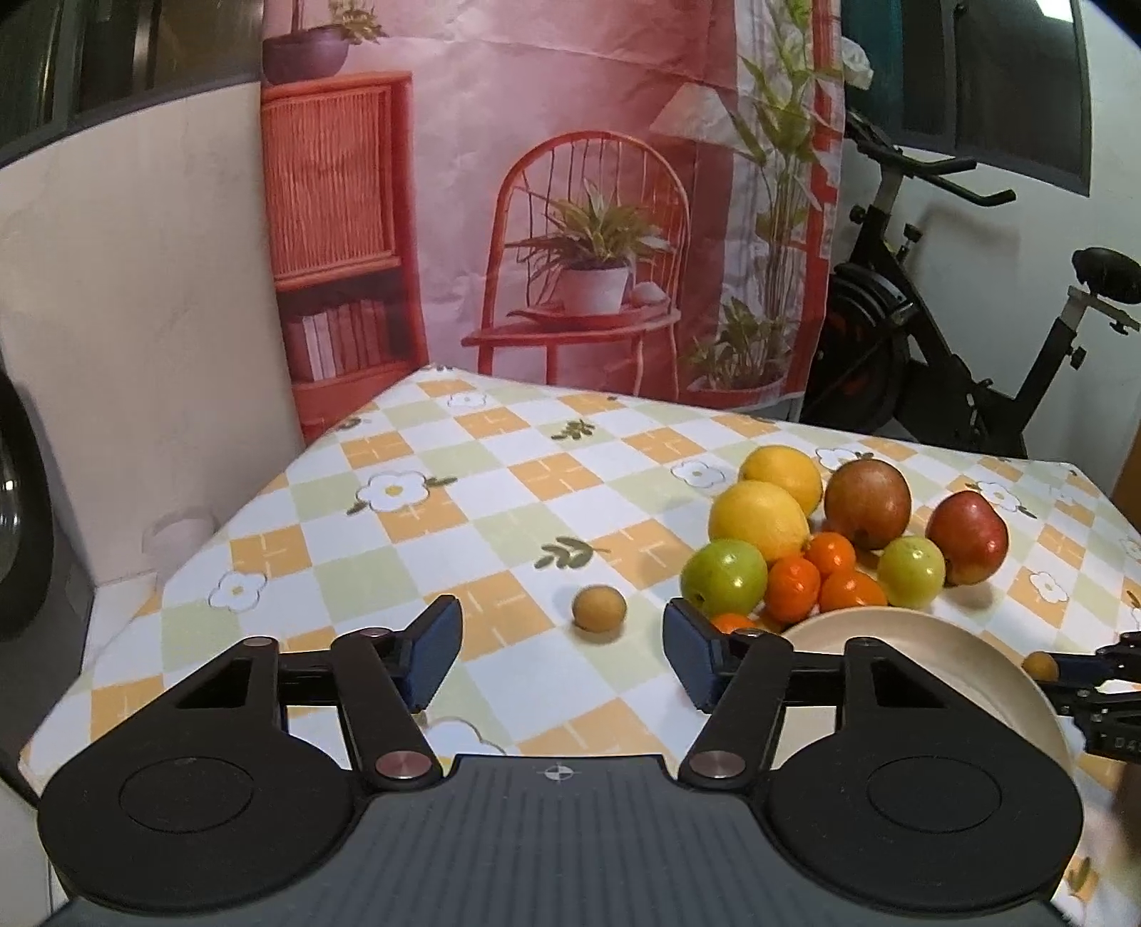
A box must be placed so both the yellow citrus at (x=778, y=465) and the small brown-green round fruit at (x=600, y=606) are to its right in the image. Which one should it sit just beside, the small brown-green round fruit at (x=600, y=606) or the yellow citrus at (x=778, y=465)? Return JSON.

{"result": "the small brown-green round fruit"}

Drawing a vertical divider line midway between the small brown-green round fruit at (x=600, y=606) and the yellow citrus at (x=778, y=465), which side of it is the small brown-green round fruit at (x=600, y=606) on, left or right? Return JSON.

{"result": "left"}

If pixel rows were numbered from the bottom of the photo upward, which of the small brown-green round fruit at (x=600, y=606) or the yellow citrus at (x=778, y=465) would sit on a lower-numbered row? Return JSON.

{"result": "the small brown-green round fruit"}

